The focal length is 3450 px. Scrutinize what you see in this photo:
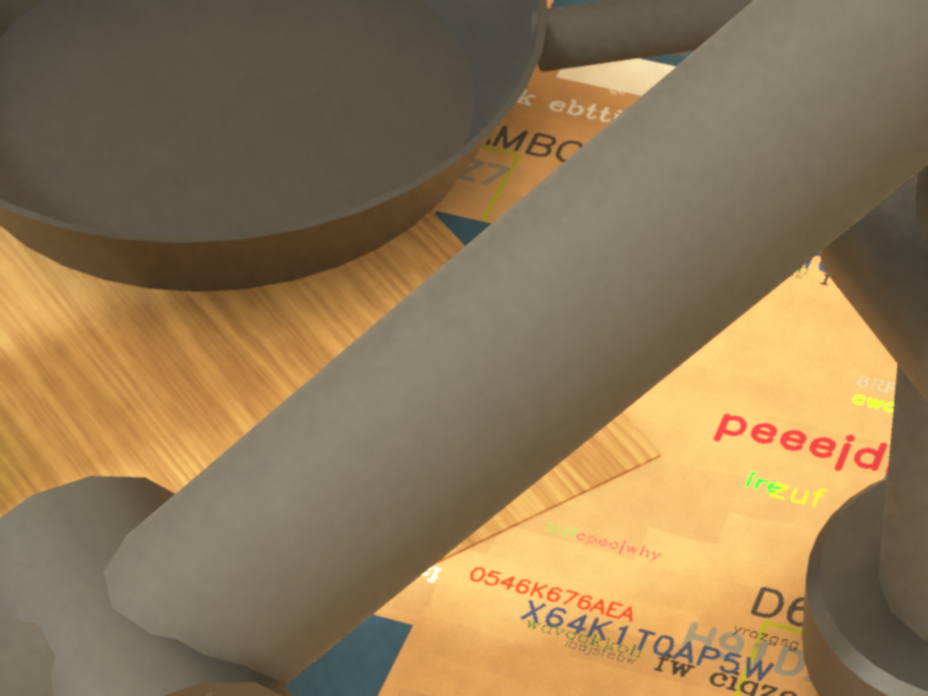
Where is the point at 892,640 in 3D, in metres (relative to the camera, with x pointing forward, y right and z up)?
(1.023, 0.127, -0.087)

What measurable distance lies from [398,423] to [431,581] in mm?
186

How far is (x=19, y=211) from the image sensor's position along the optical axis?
45.45 inches

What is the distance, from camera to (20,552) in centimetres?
97.9

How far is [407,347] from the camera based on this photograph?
917mm

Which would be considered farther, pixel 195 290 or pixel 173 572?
pixel 195 290

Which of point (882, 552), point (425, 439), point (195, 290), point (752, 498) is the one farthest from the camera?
point (195, 290)

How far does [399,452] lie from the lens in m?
0.917

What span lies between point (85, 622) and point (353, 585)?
0.078 m

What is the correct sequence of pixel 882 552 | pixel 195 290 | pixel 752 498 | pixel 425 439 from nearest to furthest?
1. pixel 425 439
2. pixel 882 552
3. pixel 752 498
4. pixel 195 290

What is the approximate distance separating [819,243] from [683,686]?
21.6cm

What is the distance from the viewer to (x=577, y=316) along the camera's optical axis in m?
0.894

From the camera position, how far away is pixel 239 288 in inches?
46.81

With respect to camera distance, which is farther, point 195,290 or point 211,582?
point 195,290

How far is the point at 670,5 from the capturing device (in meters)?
1.213

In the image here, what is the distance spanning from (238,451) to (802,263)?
6.56 inches

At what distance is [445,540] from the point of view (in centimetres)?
93.7

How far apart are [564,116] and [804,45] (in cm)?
39.3

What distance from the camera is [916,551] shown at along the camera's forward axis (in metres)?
1.004

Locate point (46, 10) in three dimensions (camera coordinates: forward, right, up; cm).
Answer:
(129.7, -15.7, 12.7)

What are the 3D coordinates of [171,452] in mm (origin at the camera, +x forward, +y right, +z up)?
(1135, -96, -34)

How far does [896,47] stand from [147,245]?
36.4 centimetres

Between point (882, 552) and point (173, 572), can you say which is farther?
point (882, 552)
